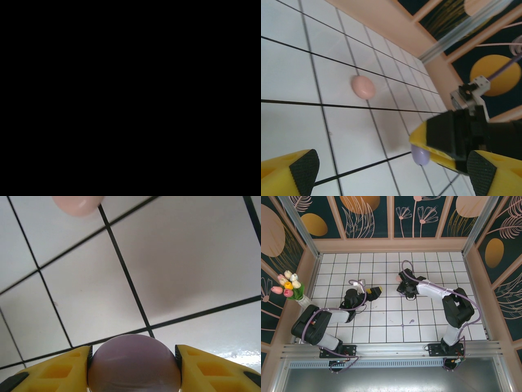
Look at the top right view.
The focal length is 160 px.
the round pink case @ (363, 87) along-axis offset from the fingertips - 21 cm.
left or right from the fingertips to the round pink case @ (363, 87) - Left.
